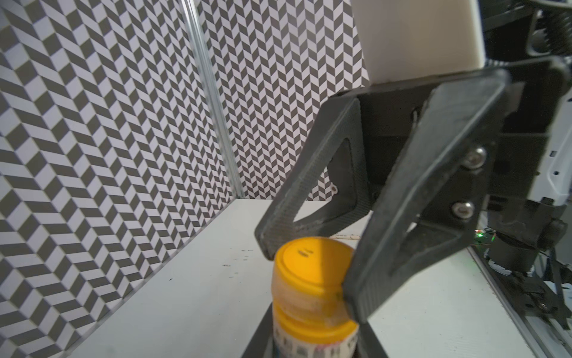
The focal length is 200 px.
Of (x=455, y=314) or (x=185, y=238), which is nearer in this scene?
(x=455, y=314)

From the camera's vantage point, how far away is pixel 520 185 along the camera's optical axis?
0.081 meters

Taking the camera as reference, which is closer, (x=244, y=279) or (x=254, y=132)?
(x=244, y=279)

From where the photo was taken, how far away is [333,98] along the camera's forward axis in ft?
0.350

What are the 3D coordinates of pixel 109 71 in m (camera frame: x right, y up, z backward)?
(-0.374, 0.217, -0.386)

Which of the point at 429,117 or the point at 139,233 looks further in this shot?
the point at 139,233

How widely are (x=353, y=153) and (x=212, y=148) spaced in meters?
0.654

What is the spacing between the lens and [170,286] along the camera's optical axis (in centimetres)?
43.1

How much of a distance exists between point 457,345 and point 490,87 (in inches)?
14.18

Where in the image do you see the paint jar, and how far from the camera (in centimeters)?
[312,328], 6.2 centimeters

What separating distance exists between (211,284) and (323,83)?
1.836 ft

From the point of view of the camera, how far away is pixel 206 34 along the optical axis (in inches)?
23.05

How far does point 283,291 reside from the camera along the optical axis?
0.065 metres

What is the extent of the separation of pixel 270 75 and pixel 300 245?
24.80 inches

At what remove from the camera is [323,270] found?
0.222 feet

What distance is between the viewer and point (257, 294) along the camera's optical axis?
39.0 centimetres

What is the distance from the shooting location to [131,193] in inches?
16.89

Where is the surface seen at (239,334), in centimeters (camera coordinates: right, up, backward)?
(-10.6, -22.0, -32.9)
